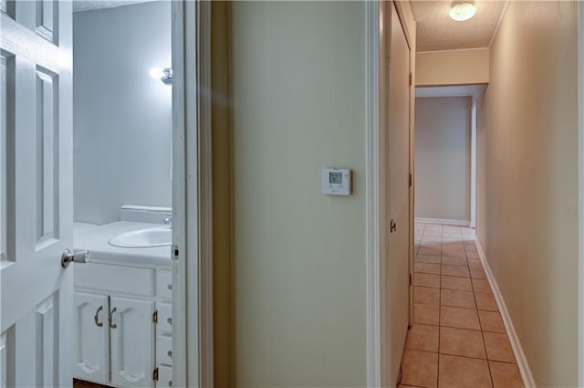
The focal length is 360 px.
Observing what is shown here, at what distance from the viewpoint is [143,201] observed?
245 centimetres

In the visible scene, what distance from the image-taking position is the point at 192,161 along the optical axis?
136 cm

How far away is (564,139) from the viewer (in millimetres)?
1396

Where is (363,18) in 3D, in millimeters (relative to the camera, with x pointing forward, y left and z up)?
(1334, -264, 646)

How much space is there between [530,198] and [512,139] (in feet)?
2.36

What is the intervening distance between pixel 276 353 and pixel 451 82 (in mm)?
3526

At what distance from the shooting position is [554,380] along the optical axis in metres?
1.50

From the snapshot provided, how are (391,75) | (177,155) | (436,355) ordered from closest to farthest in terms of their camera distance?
(177,155) < (391,75) < (436,355)

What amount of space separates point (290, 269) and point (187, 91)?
80 centimetres

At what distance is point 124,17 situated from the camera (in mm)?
2400

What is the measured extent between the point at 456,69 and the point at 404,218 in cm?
247

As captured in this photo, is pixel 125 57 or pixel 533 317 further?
pixel 125 57

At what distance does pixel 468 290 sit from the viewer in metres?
3.35

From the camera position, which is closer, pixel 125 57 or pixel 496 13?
pixel 125 57

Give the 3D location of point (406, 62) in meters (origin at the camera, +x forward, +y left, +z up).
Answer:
(2.26, -0.72, 0.82)

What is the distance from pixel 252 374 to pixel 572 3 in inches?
74.2

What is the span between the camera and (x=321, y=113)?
1.41 m

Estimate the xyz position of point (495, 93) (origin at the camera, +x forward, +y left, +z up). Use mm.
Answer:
(3365, -1889, 934)

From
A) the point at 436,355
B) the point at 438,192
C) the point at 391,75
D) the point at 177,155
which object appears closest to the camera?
the point at 177,155

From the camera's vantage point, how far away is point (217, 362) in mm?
1497

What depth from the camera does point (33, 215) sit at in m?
1.04

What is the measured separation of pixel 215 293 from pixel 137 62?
1.73m

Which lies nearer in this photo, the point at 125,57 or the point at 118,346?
the point at 118,346
